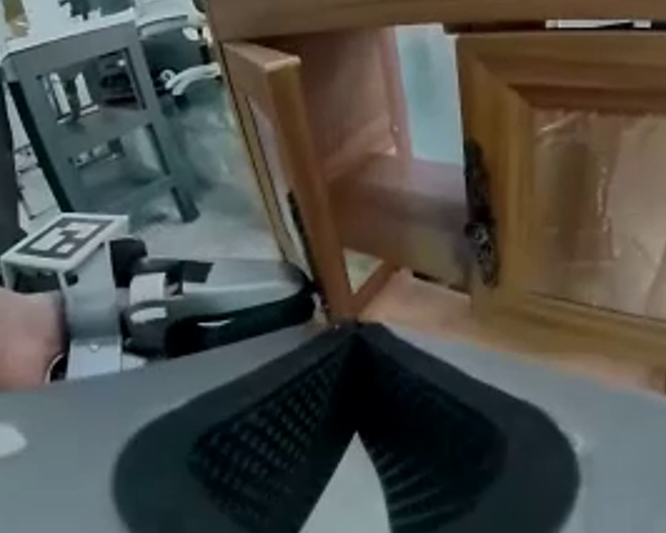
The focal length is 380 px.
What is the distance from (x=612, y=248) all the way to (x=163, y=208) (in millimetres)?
1446

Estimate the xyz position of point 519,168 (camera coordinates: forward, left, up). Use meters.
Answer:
(0.249, -0.135, 0.065)

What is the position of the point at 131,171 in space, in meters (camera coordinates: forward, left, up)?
(1.377, 0.799, 0.333)

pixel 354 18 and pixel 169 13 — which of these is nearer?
pixel 354 18

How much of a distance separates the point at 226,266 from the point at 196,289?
27 millimetres

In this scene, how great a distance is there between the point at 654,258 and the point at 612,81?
138 mm

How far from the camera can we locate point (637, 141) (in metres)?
0.185

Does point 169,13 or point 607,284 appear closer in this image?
point 607,284

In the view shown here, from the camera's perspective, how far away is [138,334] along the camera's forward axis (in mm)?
221

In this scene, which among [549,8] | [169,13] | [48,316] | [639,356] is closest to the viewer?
[549,8]

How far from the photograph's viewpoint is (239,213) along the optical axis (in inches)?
53.58

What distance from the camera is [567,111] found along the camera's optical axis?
20.0 cm

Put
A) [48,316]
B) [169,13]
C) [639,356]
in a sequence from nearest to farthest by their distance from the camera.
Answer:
[48,316]
[639,356]
[169,13]

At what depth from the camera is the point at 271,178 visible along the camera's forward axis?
45.0cm

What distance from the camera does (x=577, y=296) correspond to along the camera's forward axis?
0.295m

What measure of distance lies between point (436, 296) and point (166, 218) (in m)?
1.060

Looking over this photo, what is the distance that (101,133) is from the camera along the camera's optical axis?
1009 mm

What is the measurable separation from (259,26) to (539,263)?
0.337 metres

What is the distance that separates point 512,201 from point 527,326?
0.141 m

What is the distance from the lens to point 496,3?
178mm

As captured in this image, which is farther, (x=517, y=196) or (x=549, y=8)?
(x=517, y=196)

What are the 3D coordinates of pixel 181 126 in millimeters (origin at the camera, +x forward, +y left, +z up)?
(1449, 643, 551)

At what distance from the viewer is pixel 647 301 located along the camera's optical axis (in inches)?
10.01
